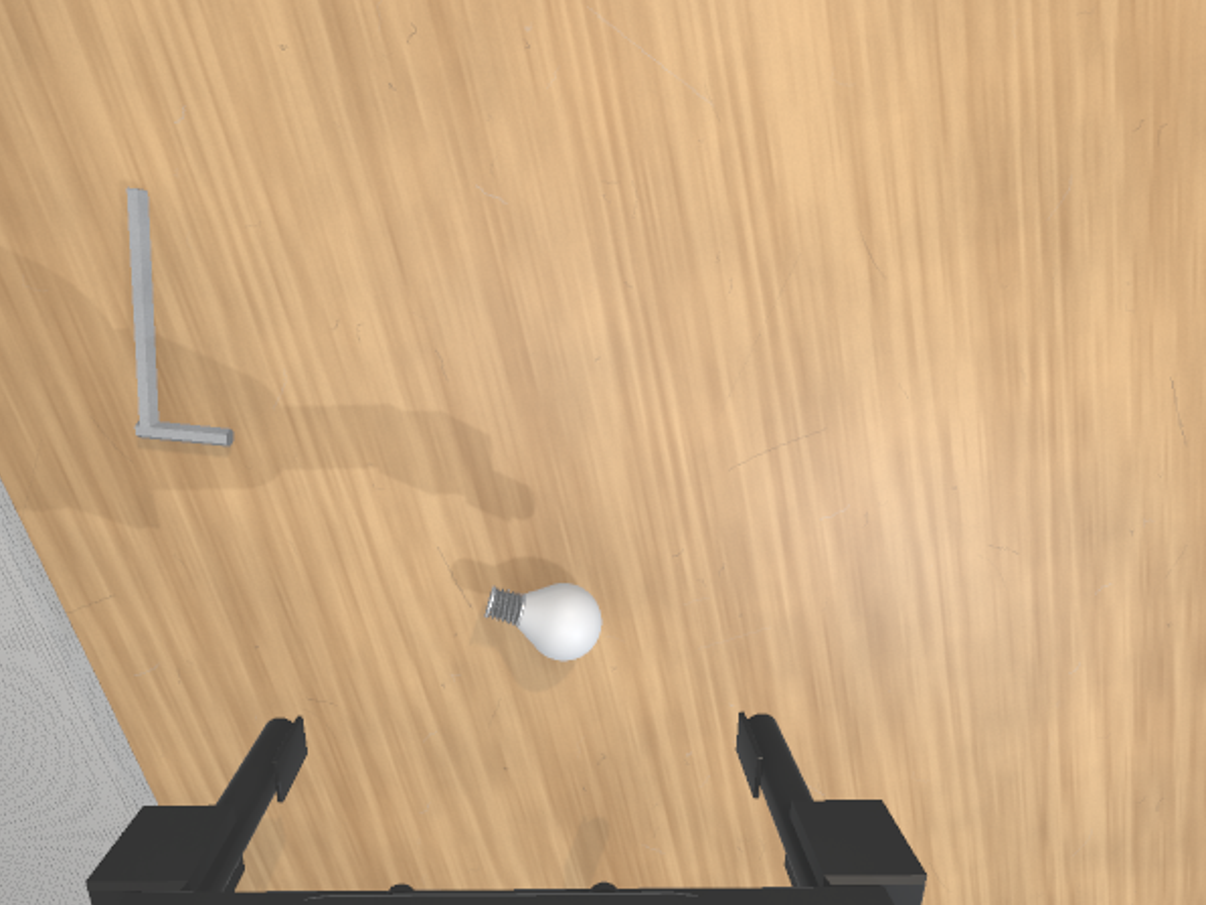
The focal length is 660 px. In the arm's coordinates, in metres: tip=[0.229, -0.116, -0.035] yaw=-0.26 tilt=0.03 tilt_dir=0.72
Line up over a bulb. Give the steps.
Bulb: at (551, 618)
Spot straight below the gripper: (527, 613)
Offset right in the image ≈ 0.008 m
Offset up in the image ≈ 0.000 m
Image right, in the arm's axes = (cos(yaw), sin(yaw)) = (cos(-0.26), sin(-0.26)) = (0.966, -0.257)
Image up, in the arm's axes = (-sin(yaw), cos(yaw)) = (0.257, 0.966)
Move = offset right × image right + offset up × image up = 0.008 × (0.966, -0.257) + 0.000 × (0.257, 0.966) = (0.008, -0.002) m
Target = tip + move = (0.229, -0.116) + (0.008, -0.002) = (0.237, -0.118) m
Distance to move = √(0.008² + (-0.002)²) = 0.008 m
Already lined up (within 0.02 m)? 0.008 < 0.02, so yes
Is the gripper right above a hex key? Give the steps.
Hex key: at (148, 339)
Spot straight below the gripper: (527, 613)
Offset right in the image ≈ -0.121 m
Offset up in the image ≈ 0.093 m
Image right, in the arm's axes = (cos(yaw), sin(yaw)) = (cos(-0.26), sin(-0.26)) = (0.966, -0.257)
Image up, in the arm's axes = (-sin(yaw), cos(yaw)) = (0.257, 0.966)
Move = offset right × image right + offset up × image up = -0.121 × (0.966, -0.257) + 0.093 × (0.257, 0.966) = (-0.093, 0.121) m
Target = tip + move = (0.229, -0.116) + (-0.093, 0.121) = (0.136, 0.005) m
Distance to move = √((-0.093)² + 0.121²) = 0.153 m
Lined up (within 0.02 m)? 0.153 ≥ 0.02, so no
